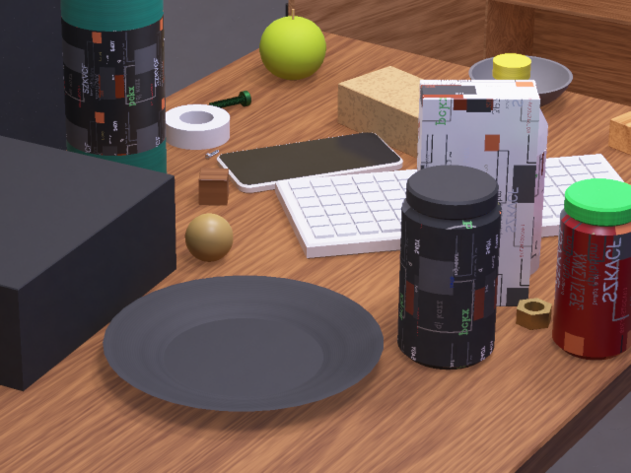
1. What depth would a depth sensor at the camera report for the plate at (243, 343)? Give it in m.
1.69 metres
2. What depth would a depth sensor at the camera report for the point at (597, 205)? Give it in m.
1.63 metres
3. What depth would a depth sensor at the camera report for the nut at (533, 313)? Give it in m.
1.72 metres
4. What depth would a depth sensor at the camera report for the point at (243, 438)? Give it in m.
1.58 metres
